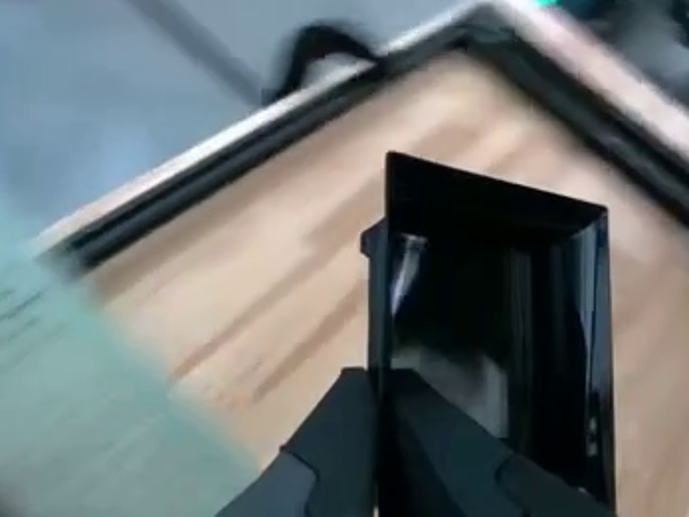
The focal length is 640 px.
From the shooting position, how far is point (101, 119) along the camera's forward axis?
1.622 m

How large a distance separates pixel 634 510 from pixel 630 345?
138mm

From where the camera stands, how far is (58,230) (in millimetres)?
416

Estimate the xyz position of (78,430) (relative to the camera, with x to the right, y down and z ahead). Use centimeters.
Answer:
(-9.1, 5.9, 21.4)

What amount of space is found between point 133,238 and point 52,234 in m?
0.051

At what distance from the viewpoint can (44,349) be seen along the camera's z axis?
0.745ft

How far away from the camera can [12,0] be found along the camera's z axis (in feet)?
5.817

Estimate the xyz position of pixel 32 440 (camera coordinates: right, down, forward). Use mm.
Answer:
(-104, 61, 208)

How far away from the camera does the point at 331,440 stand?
7.6 centimetres

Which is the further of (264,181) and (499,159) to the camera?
(499,159)

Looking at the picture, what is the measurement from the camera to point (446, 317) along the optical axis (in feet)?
0.402

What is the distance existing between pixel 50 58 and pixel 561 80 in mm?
1457

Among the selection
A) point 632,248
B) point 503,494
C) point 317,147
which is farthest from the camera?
point 632,248

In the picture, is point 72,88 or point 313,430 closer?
point 313,430

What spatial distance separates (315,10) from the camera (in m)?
2.163

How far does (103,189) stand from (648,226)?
1230 millimetres

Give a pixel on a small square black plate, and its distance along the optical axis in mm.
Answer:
[493, 317], 127 mm

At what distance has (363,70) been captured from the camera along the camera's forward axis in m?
0.594
